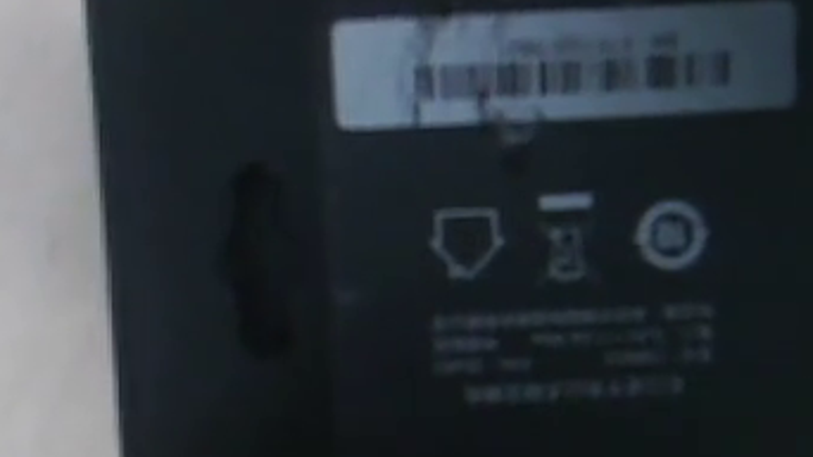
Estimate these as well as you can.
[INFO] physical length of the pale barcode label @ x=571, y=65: 3.5 centimeters
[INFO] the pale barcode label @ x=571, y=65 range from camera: 8.8 centimeters
